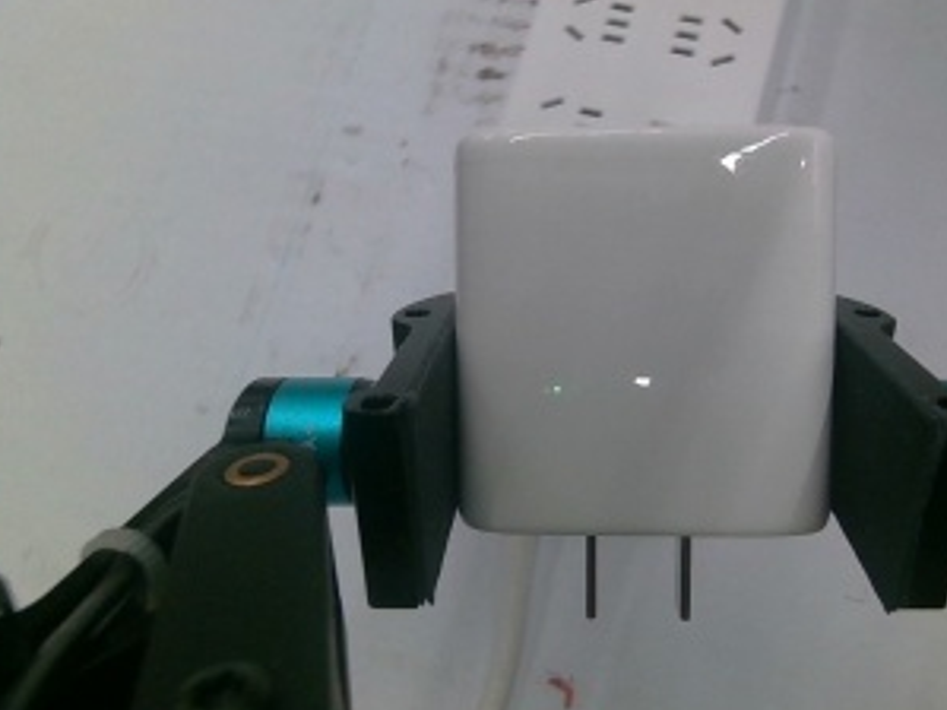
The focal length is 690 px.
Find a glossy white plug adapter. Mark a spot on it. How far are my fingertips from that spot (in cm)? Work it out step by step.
Where the fingertips would meet: pixel (635, 378), depth: about 11.2 cm
Glossy white plug adapter: pixel (644, 236), depth: about 8.6 cm
Ahead = object depth - fingertip depth = 8.6 - 11.2 = -2.6 cm
Right of the fingertips: about -0.1 cm
Down from the fingertips: about -1.9 cm
Straight-line distance = sqrt(ahead^2 + right^2 + down^2) = sqrt((-2.6)^2 + (-0.1)^2 + (-1.9)^2) = 3.2 cm
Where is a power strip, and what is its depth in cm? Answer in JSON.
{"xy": [660, 30], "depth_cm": 24.0}
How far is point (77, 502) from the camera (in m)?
0.259
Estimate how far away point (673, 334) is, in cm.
8.7
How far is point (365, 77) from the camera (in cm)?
28.3
